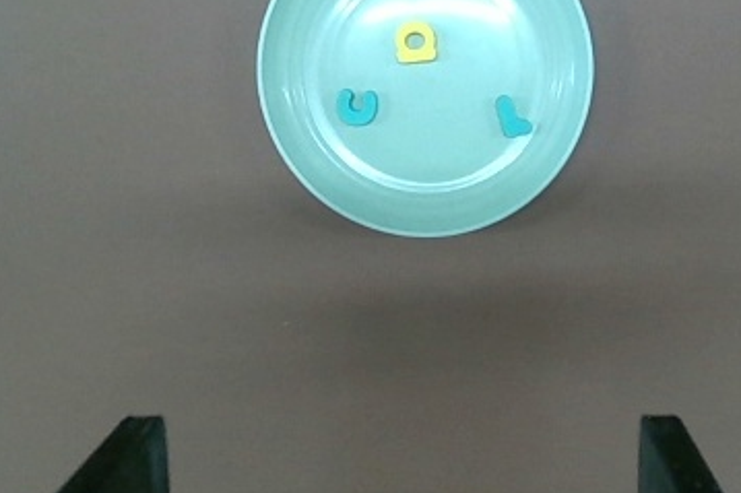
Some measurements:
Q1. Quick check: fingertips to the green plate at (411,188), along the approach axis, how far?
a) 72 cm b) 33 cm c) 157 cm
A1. b) 33 cm

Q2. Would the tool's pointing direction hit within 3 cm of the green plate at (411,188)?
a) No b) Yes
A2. b) Yes

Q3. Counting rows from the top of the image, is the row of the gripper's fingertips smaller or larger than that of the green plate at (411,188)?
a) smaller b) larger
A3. b) larger

